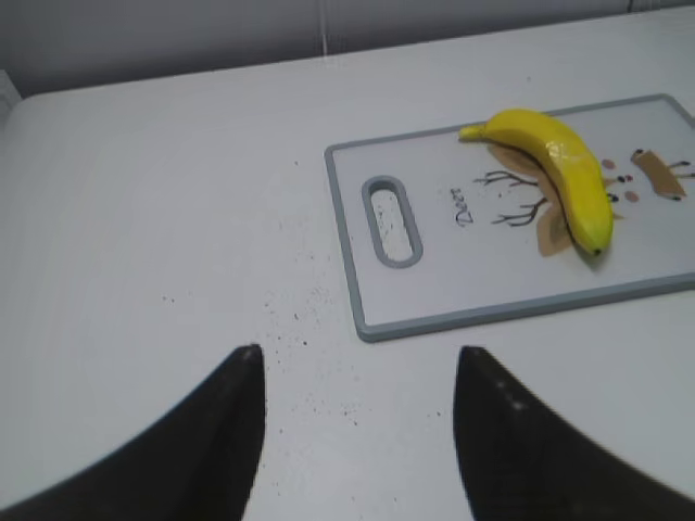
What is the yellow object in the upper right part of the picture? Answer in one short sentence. It is a banana.
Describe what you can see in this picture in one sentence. A yellow banana lies on a white cutting board with a grey rim and a handle slot, on a speckled white table, with two dark gripper fingers in the foreground.
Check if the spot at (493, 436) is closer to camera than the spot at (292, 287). Yes
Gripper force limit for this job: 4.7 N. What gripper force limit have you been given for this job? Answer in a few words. 4.7 N
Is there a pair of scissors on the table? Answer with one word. No
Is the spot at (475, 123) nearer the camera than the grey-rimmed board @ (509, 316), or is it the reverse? The grey-rimmed board @ (509, 316) is the nearer one.
